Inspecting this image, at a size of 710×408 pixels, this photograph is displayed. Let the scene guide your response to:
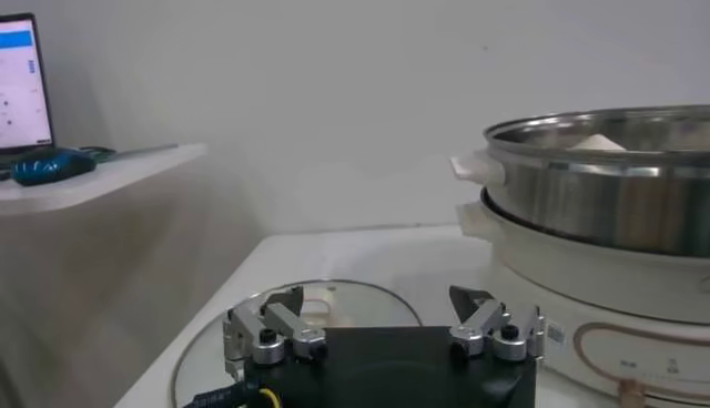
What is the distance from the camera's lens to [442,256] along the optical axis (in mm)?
605

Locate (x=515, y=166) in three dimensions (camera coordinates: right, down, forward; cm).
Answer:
(13.8, -3.6, 32.1)

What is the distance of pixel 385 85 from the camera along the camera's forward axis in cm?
66.5

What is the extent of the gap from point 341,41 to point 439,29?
173mm

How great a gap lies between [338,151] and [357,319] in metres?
0.359

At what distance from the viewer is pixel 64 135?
749mm

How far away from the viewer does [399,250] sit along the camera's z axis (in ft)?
2.125

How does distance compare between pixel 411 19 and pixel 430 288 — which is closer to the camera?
pixel 430 288

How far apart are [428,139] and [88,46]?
677mm

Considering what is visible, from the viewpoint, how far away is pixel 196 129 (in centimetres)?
72.4

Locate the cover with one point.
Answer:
(334, 308)

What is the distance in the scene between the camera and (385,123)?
687mm

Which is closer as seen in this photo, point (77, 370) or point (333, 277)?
point (333, 277)

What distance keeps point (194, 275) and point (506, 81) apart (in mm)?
764

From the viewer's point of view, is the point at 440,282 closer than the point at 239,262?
Yes

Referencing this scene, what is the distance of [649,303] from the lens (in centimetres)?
26.7

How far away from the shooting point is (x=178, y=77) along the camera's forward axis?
0.696 meters

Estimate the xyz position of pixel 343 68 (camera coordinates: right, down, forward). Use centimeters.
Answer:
(-2.8, -25.3, 66.2)
